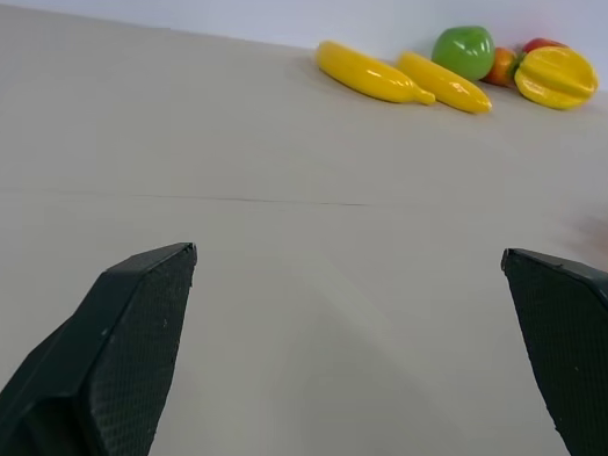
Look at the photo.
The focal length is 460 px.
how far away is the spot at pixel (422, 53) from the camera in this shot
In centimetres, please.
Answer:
It's 64.1 centimetres away.
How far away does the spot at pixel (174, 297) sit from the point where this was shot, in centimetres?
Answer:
I'd estimate 8.9 centimetres.
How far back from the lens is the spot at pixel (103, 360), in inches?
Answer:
Roughly 2.4 inches.
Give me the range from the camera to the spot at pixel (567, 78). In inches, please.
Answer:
Maybe 22.1 inches.
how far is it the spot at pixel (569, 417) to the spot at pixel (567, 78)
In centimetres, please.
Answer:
Roughly 60.7 centimetres in a straight line.
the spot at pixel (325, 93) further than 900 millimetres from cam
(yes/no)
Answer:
No
